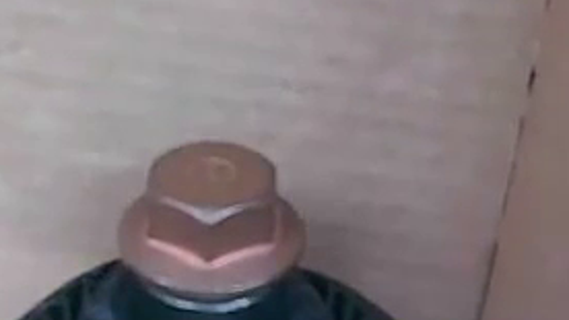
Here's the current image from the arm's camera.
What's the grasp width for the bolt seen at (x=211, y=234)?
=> Around 0.019 m
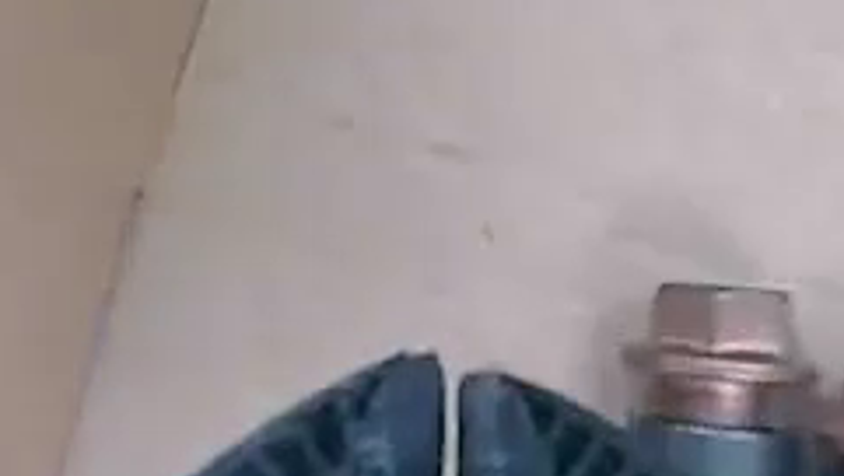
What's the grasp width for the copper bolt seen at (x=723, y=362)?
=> Around 0.021 m
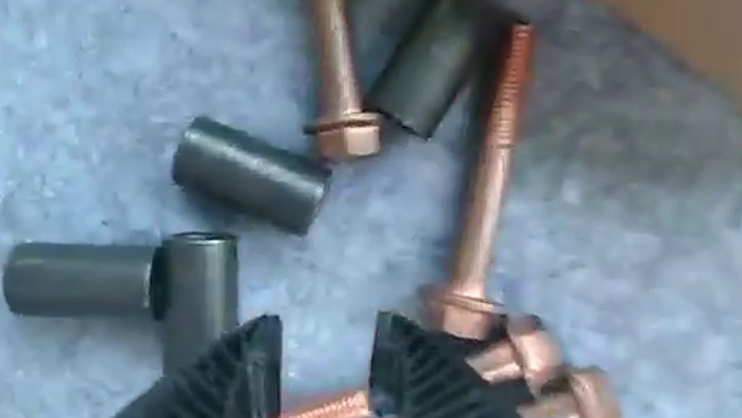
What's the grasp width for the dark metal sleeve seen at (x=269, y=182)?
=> Around 0.017 m
